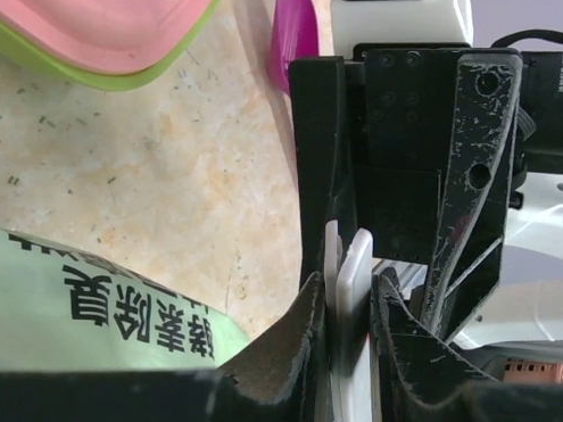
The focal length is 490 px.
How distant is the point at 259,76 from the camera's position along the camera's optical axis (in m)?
0.55

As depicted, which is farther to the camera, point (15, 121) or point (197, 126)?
point (197, 126)

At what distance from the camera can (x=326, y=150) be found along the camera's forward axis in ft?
0.64

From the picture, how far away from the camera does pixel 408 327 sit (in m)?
0.10

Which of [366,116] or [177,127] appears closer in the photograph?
[366,116]

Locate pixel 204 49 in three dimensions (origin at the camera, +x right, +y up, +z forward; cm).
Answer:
(-7.3, 15.7, 49.6)

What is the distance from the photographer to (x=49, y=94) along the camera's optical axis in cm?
38.6

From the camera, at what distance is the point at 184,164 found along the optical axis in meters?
0.47

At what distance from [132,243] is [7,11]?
19.8 centimetres

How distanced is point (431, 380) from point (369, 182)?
0.15 m

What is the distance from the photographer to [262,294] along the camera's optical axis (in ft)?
1.75

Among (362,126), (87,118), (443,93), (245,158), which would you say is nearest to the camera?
(443,93)

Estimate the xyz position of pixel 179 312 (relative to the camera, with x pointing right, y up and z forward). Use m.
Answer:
(-0.050, -0.050, 0.251)

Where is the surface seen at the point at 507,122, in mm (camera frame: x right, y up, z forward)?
(81, 32, 167)

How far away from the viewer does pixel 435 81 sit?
0.18m

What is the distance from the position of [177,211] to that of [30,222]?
0.406ft

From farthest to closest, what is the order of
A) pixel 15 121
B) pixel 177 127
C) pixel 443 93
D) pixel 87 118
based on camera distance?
pixel 177 127 → pixel 87 118 → pixel 15 121 → pixel 443 93

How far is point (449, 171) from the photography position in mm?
175

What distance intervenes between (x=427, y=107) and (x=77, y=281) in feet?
0.49

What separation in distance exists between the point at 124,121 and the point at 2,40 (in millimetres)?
125

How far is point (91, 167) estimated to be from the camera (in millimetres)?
405

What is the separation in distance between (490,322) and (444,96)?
1.285ft

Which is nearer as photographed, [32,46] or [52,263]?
[52,263]
